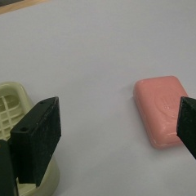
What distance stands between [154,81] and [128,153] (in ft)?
0.28

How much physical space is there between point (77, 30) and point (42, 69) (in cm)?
10.1

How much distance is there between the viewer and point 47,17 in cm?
32.9

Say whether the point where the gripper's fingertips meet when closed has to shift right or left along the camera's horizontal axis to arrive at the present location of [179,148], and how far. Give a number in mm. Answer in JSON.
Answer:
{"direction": "right", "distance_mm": 74}

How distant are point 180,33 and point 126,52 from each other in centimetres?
11.1

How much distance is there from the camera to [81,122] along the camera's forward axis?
0.20 m

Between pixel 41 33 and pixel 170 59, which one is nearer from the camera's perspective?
pixel 170 59

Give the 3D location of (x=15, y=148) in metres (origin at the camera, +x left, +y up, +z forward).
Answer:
(0.031, -0.019, 0.068)

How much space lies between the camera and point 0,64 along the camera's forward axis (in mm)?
255

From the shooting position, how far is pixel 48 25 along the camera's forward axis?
12.35 inches

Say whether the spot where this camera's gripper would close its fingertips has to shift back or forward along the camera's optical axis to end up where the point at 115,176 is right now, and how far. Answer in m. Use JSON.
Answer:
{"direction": "forward", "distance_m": 0.054}

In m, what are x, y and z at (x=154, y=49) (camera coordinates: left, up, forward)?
(-0.089, 0.076, 0.277)

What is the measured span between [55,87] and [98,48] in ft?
0.32

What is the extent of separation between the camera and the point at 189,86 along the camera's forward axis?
9.16 inches

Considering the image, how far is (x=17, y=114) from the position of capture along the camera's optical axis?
0.19 metres

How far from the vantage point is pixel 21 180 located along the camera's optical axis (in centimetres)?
7.1

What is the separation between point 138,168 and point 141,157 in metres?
0.01

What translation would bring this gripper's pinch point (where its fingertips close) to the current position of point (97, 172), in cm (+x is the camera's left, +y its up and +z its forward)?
(1.2, -6.4, 5.6)

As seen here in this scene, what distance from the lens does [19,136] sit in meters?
0.07

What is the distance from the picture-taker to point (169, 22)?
322mm

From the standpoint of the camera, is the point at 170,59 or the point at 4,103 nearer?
the point at 4,103

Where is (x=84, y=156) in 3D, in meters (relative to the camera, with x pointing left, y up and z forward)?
(0.014, -0.059, 0.179)

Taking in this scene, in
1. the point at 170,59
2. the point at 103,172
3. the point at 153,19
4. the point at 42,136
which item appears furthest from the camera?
the point at 153,19

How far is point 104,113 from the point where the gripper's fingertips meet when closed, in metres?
0.10

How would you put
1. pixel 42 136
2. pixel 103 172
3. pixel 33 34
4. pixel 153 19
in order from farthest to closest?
pixel 153 19, pixel 33 34, pixel 103 172, pixel 42 136

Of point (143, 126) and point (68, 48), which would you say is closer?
point (143, 126)

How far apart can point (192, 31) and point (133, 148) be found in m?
0.25
